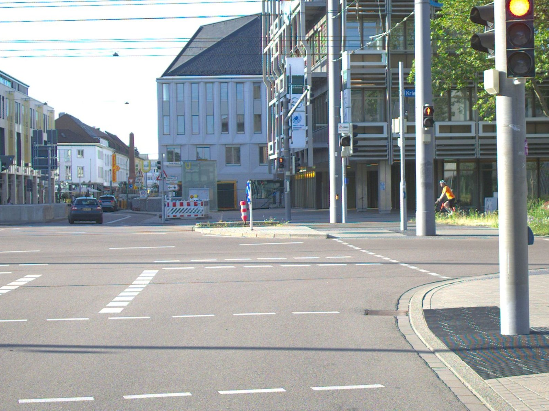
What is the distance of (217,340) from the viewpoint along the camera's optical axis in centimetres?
1128

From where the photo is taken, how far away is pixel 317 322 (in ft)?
41.6

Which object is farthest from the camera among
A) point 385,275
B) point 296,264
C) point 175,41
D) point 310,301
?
point 175,41

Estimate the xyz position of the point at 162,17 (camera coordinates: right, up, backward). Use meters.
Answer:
(-3.52, 5.87, -36.99)

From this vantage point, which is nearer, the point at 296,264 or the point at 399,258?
the point at 296,264

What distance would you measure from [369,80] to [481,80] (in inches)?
253

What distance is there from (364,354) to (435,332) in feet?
5.56

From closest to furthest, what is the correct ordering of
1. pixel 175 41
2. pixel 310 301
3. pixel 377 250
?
pixel 310 301 < pixel 377 250 < pixel 175 41

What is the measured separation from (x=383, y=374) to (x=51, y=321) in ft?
15.8

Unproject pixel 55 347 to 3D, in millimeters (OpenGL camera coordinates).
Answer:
(-2023, -1307, -10853)

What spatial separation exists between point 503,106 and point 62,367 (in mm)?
54885

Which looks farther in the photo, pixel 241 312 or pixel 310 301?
pixel 310 301

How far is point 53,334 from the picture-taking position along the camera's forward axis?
38.5 feet

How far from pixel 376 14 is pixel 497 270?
47796mm

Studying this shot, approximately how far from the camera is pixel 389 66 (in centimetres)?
6648

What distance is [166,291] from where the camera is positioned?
1645cm

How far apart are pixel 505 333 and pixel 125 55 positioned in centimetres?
2718

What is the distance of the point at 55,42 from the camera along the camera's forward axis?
1327 inches

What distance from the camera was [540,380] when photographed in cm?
891

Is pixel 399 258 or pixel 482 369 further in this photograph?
pixel 399 258

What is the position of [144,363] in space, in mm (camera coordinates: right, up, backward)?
(-1097, -1329, -9921)

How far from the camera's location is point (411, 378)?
29.9ft

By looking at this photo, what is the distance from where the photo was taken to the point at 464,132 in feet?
217
